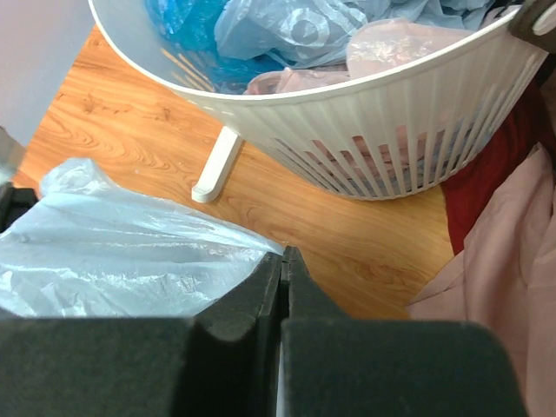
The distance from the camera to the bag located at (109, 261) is 17.0 centimetres.
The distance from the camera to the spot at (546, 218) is 34.4 centimetres.
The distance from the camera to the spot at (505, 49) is 16.9 centimetres.
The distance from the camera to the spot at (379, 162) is 28.2 centimetres.
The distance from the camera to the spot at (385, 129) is 22.1 centimetres.
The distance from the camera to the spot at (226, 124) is 25.5 centimetres.
